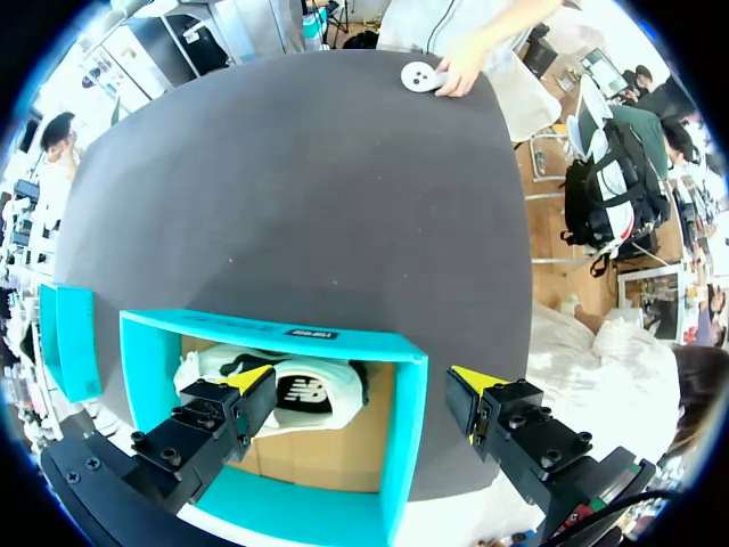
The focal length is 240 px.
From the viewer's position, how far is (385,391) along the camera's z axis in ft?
1.044

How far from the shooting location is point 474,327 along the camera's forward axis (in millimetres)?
330

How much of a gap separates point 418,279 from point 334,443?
0.924ft

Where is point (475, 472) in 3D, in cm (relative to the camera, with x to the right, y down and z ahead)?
(21.0, 35.9, 30.2)

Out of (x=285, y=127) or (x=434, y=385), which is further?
(x=285, y=127)

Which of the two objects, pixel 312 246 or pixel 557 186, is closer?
pixel 312 246

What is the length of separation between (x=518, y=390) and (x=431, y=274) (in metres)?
0.279

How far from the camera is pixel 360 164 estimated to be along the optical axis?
0.354 meters

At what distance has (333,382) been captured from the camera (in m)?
0.224

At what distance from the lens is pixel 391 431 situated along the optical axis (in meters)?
0.299

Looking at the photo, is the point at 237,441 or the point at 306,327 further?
the point at 306,327

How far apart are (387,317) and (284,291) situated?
152 mm

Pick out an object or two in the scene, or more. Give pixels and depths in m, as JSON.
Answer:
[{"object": "white disc", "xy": [422, 76], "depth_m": 0.352}]

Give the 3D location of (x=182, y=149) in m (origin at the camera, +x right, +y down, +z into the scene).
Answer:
(-0.394, -0.284, 0.361)

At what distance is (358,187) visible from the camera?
0.350 metres

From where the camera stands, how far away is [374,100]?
370mm

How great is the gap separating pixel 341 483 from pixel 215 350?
0.974 feet

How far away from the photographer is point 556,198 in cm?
114.9
